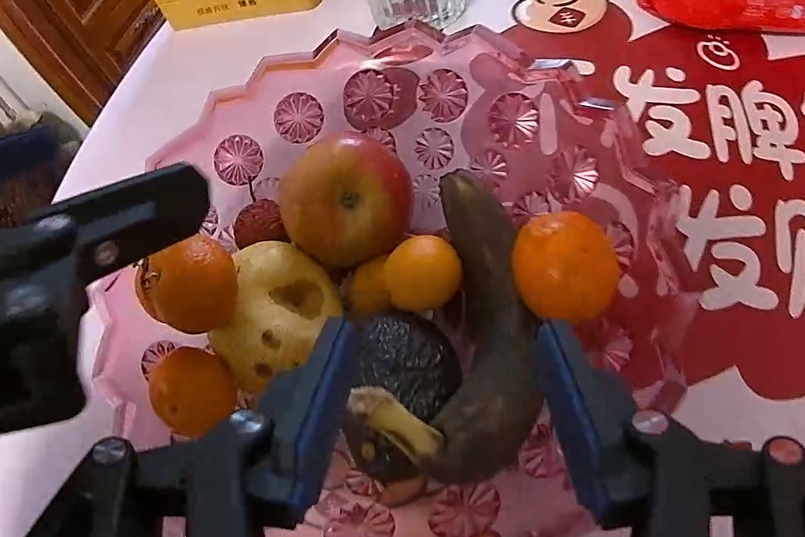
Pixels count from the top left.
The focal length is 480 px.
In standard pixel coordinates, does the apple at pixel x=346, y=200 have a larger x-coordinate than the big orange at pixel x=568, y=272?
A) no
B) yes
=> A) no
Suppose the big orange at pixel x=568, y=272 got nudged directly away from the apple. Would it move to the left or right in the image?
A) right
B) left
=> A) right
